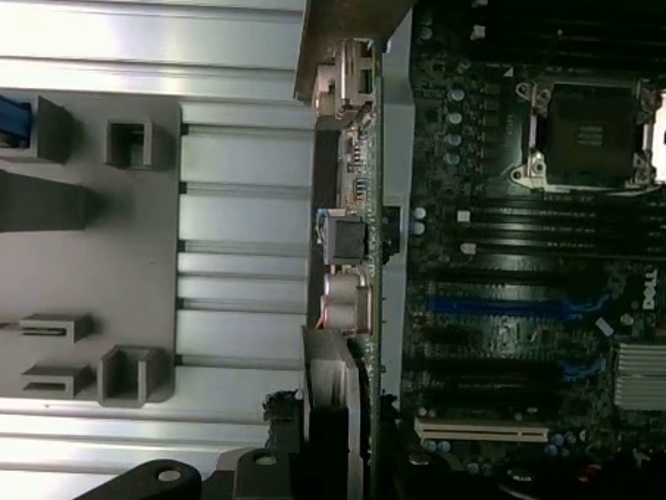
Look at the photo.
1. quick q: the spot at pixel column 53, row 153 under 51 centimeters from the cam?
Yes
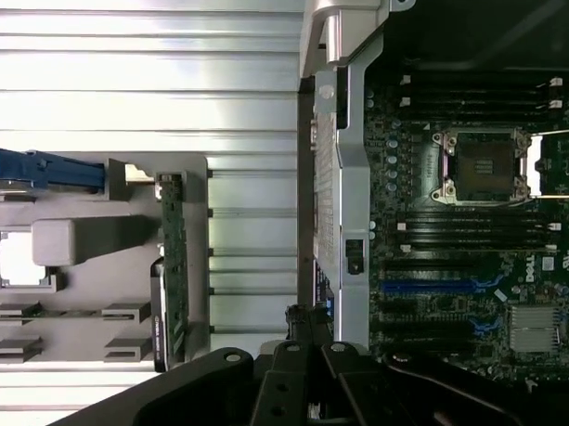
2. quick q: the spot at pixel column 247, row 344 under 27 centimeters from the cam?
No
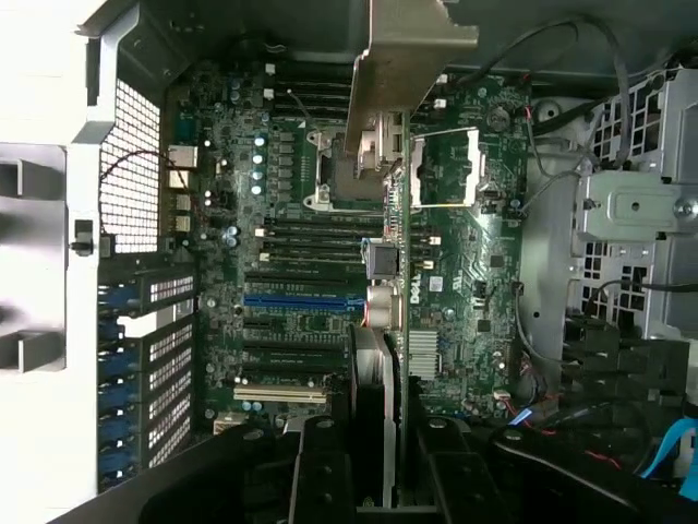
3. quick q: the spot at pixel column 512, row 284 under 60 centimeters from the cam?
Yes
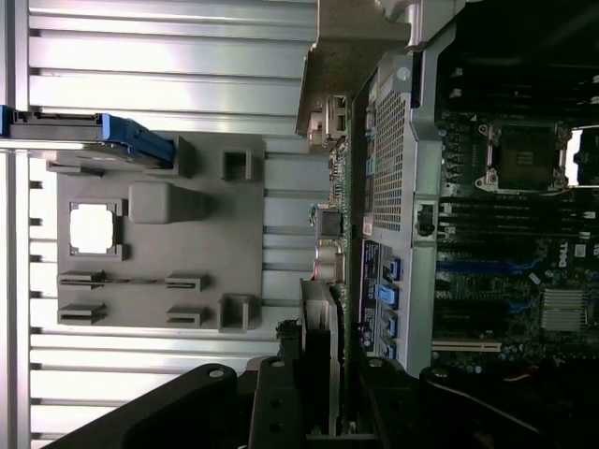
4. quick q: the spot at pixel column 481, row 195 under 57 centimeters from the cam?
Yes
